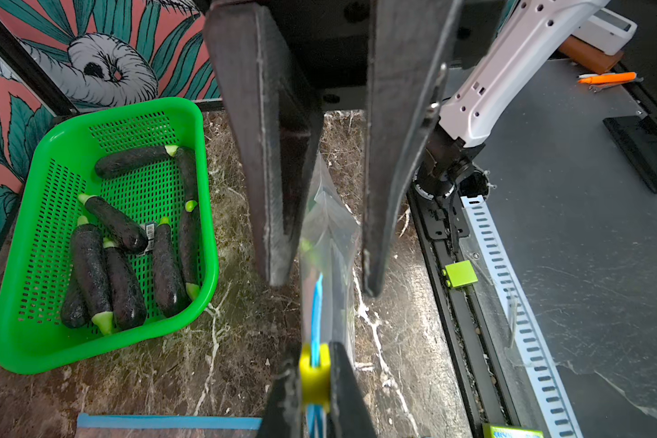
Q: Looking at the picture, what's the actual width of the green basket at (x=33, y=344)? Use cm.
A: around 27.1 centimetres
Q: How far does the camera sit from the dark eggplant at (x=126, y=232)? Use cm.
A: around 47.2 centimetres
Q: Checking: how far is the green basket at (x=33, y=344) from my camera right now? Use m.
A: around 0.375 metres
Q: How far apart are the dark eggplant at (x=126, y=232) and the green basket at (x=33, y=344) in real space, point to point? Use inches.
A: around 6.4 inches
